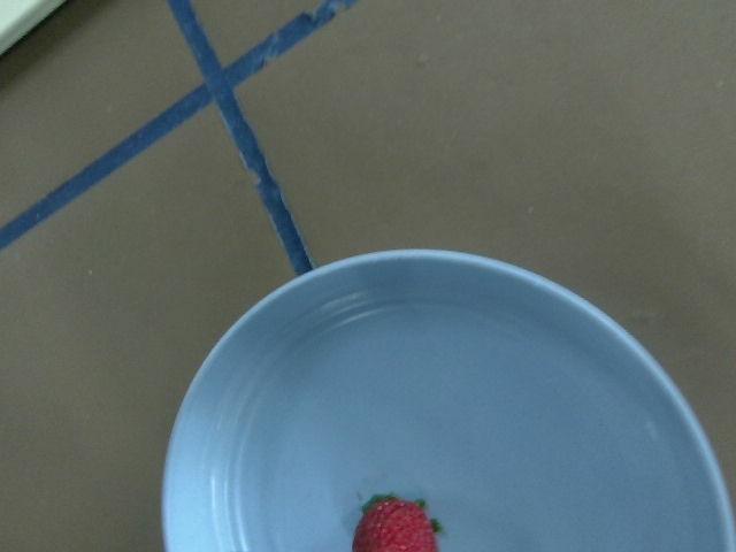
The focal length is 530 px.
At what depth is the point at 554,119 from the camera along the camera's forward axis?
0.682ft

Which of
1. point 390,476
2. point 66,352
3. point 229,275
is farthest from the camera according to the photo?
point 66,352

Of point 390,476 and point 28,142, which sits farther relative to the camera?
point 28,142

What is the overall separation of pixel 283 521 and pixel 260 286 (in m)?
0.106

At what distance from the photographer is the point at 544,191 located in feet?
0.687

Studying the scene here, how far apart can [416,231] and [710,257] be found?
10.9 cm

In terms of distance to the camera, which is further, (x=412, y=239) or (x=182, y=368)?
(x=182, y=368)

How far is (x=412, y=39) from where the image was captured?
22.3cm

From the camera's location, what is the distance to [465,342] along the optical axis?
21.6 cm

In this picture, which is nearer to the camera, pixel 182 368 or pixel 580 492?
pixel 580 492

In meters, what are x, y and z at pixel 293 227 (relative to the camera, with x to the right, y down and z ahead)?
(-0.034, -0.021, 0.240)

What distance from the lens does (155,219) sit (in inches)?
10.27

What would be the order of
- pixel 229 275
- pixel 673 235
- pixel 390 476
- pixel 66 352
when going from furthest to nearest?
pixel 66 352 → pixel 229 275 → pixel 390 476 → pixel 673 235

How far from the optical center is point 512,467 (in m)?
0.211

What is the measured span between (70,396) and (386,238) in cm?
18.9

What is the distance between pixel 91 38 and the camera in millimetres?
268

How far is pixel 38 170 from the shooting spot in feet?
0.920

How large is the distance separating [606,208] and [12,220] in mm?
296

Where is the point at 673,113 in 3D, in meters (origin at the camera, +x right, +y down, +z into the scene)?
(0.112, -0.060, 0.196)

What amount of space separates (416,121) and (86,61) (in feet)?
0.577

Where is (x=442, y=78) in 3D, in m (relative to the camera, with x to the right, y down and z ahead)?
(0.030, -0.081, 0.220)

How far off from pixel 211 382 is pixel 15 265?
0.146m

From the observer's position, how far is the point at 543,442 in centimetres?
20.8
